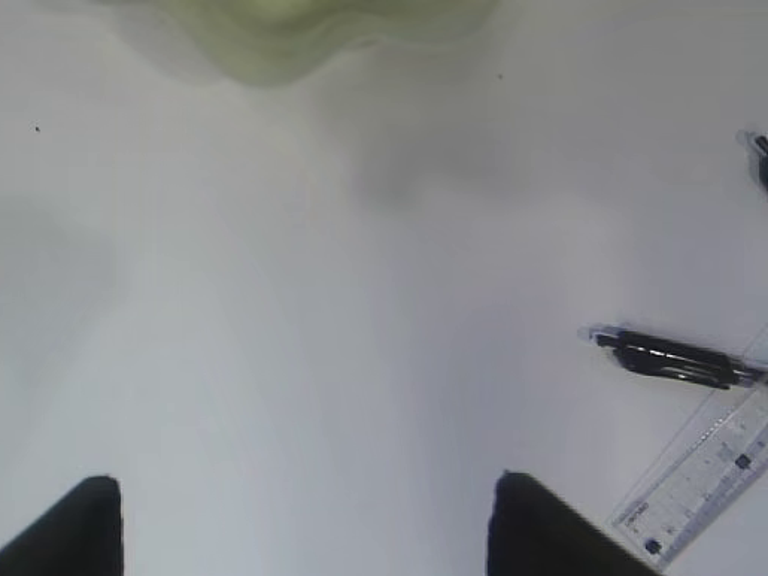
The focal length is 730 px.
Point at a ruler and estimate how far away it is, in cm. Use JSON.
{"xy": [683, 496], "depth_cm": 30.7}
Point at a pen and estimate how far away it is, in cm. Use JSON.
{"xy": [643, 354], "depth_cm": 30.2}
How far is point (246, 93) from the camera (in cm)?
30.8
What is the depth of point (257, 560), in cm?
30.9
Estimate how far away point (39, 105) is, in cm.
30.8
